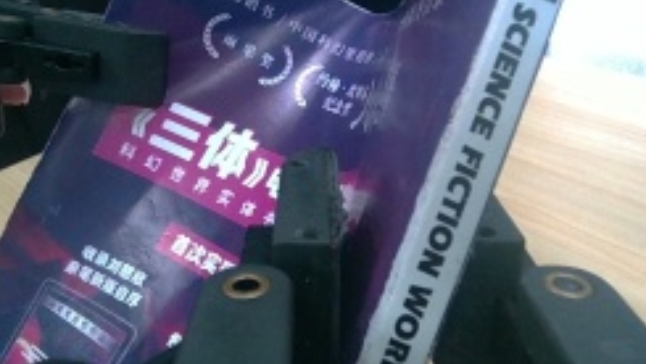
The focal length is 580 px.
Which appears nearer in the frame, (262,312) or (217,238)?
(262,312)

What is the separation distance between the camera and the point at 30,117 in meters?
1.152

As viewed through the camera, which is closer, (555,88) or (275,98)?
(275,98)

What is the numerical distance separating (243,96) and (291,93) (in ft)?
0.050

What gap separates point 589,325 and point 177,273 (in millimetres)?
140

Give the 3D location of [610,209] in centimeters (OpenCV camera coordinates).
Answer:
(16.9, 1.6, 33.7)

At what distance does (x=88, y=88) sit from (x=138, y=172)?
0.031 meters

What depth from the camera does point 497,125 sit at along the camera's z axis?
0.064 meters

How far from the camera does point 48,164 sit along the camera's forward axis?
0.187 m

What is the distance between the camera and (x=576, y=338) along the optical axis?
6.1cm

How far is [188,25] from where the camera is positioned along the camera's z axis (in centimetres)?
17.7

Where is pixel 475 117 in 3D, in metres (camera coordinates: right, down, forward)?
(0.017, -0.007, 0.063)

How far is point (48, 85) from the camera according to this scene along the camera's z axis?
0.182 m

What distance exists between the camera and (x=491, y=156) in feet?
0.211

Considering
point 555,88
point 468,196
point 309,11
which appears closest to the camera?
point 468,196

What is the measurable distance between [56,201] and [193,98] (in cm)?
5.6

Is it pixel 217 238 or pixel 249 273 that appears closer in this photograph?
pixel 249 273

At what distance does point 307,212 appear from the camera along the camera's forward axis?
0.083 m

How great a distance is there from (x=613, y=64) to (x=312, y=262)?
6.568 ft

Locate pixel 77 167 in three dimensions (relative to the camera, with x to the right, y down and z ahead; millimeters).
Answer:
(-80, -5, 186)

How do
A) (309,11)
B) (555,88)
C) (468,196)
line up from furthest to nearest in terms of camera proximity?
(555,88) → (309,11) → (468,196)

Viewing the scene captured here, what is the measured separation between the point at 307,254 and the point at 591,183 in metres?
0.333

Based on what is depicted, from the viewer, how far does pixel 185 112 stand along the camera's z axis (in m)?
0.183
